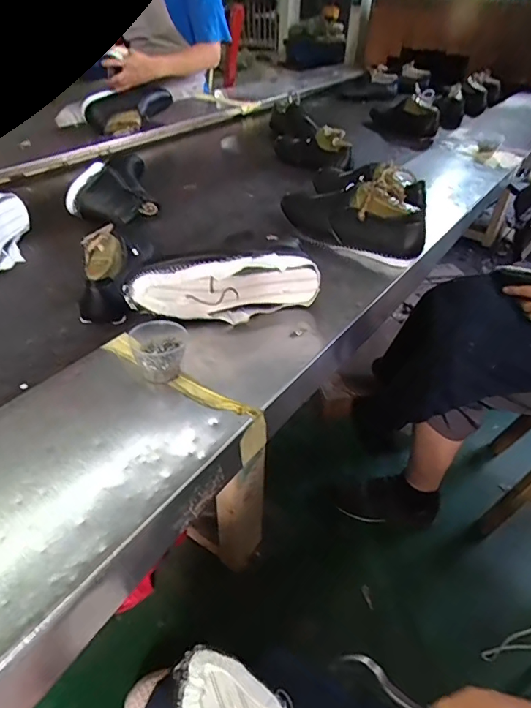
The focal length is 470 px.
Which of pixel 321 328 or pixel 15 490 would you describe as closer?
pixel 15 490

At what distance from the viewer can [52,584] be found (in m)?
0.360

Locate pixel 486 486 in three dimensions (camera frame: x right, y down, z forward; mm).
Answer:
(589, 353, 1248)

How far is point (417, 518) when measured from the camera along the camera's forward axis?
1.161 m

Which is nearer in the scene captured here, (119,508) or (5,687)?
(5,687)

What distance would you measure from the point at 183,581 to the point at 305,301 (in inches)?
28.72

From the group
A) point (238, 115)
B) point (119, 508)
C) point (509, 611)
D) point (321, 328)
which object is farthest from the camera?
point (238, 115)

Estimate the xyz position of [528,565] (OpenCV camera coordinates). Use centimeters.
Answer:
(63.7, 51.3, 113.2)

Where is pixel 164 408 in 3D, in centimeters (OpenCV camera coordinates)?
(-10.8, 5.9, 50.4)

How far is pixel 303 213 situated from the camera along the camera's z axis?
0.836m

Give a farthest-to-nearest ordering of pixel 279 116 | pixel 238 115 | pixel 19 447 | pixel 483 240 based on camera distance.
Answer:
pixel 483 240
pixel 238 115
pixel 279 116
pixel 19 447

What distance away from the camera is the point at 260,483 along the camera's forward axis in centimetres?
91.2

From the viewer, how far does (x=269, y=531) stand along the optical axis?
1115 mm

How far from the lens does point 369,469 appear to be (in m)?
1.279

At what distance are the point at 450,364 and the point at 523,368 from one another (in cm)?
12.6

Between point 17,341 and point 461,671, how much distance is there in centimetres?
103.7

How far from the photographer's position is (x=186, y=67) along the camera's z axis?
65.78 inches

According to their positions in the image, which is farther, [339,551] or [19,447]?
[339,551]

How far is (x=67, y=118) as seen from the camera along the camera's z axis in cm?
165.8

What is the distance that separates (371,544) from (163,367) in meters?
0.838

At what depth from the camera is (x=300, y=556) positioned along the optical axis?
3.587ft

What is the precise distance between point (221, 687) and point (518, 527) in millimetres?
1056

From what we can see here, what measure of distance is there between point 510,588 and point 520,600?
0.029 meters
